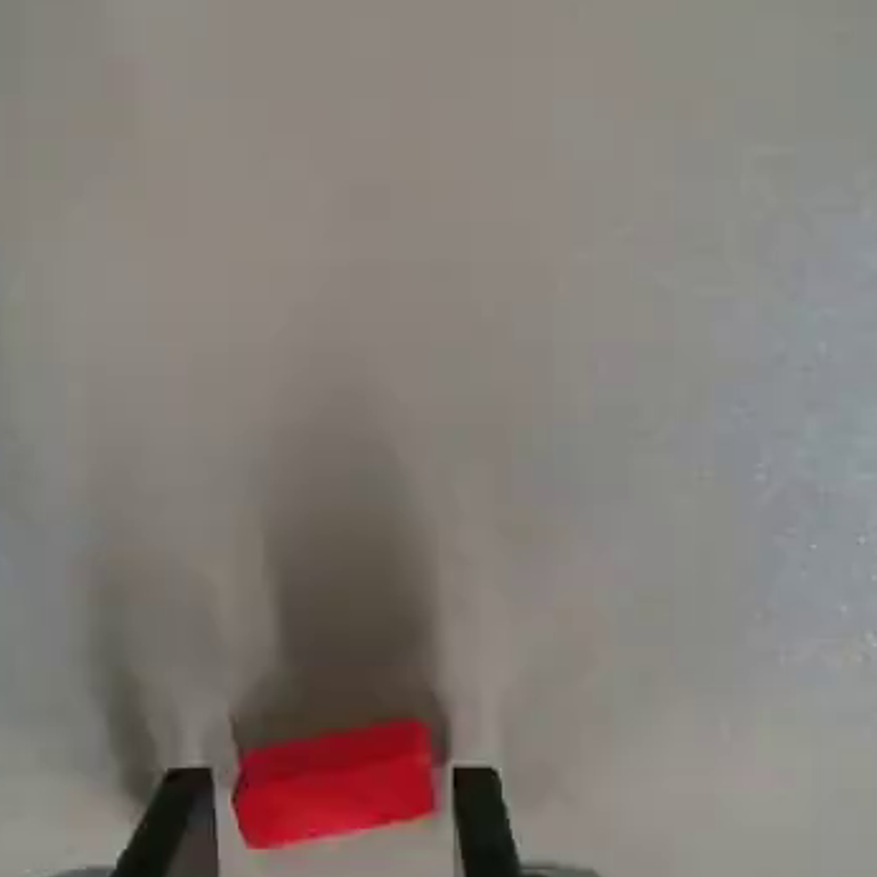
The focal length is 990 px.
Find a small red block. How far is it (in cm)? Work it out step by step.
Location: (366, 779)
Edge pixels: (233, 804), (432, 765)
Span in pixels = √((432 − 233)² + (804 − 765)²) = 203 px
Physical span ≈ 3.2 cm
Depth = focal length × physical span / span in pixels = 990 × 3.2 / 203 = 15.6 cm
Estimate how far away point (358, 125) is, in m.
0.143
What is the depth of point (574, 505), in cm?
15.7
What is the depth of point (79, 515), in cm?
15.7
